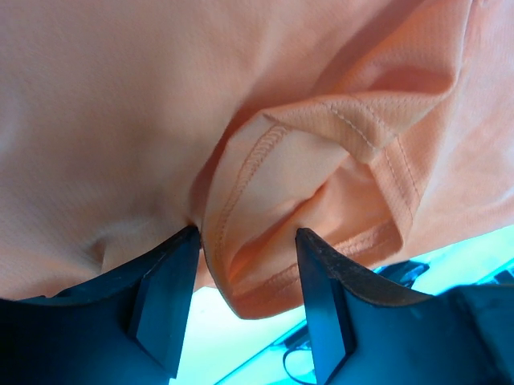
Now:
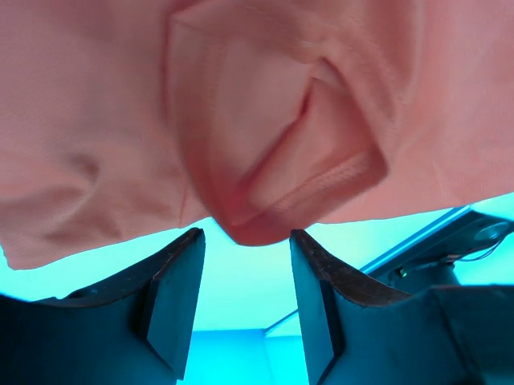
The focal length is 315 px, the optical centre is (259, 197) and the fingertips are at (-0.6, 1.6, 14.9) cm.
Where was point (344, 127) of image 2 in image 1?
[353, 208]
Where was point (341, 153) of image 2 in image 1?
[348, 230]
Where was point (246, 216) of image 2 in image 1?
[248, 287]
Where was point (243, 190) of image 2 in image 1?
[249, 259]
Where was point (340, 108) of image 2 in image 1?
[353, 193]
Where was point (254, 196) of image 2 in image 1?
[259, 265]
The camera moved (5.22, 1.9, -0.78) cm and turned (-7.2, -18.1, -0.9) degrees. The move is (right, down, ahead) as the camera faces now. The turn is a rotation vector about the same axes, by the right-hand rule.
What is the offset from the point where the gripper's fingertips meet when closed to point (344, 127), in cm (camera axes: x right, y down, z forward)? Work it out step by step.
Same point in image 1: (353, 208)
Lens distortion: small
With the camera's turn undone = (353, 208) rotated by (7.2, 18.1, 0.9) degrees = (478, 169)
Shift in x = 478 - 344 = 134 px
Pixels from centre = 478 - 259 = 219 px
Depth = (focal length × move right - pixels from centre × move ahead) / shift = (315 × 5.22 - 219 × (-0.78)) / 134 = (1644.3 - (-170.82)) / 134 = 1815.12 / 134 = 13.5 cm
Right of the camera = (x - centre x) × depth / focal length = (344 - 259) × 13.5 / 315 = 3.6 cm
Down from the camera = (y - centre y) × depth / focal length = (127 - 197) × 13.5 / 315 = -3.0 cm
Offset = (right, down, depth) - fingertips = (3.6, -3.0, 13.5) - (-0.6, 1.6, 14.9) = (4.2, -4.6, -1.4) cm
If I closed now, would that point be between the fingertips? no
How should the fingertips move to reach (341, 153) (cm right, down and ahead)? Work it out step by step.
Same point in image 1: (348, 230)
Lens distortion: small
With the camera's turn undone = (348, 230) rotated by (7.2, 18.1, 0.9) degrees = (469, 194)
Shift in x = 469 - 341 = 128 px
Pixels from centre = 469 - 259 = 210 px
Depth = (focal length × move right - pixels from centre × move ahead) / shift = (315 × 5.22 - 210 × (-0.78)) / 128 = (1644.3 - (-163.8)) / 128 = 1808.1 / 128 = 14.1 cm
Right of the camera = (x - centre x) × depth / focal length = (341 - 259) × 14.1 / 315 = 3.7 cm
Down from the camera = (y - centre y) × depth / focal length = (153 - 197) × 14.1 / 315 = -2.0 cm
Offset = (right, down, depth) - fingertips = (3.7, -2.0, 14.1) - (-0.6, 1.6, 14.9) = (4.3, -3.6, -0.8) cm
If I closed now, would that point be between the fingertips? no
